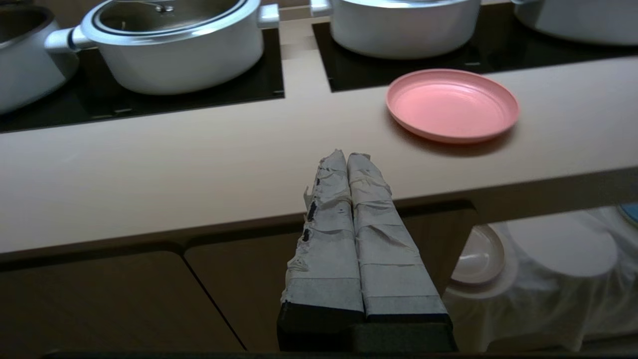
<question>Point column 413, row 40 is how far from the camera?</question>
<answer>About 0.612m.</answer>
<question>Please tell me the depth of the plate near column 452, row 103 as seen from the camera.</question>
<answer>The depth is 0.540m.</answer>
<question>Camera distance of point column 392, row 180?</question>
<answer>Around 0.423m.</answer>
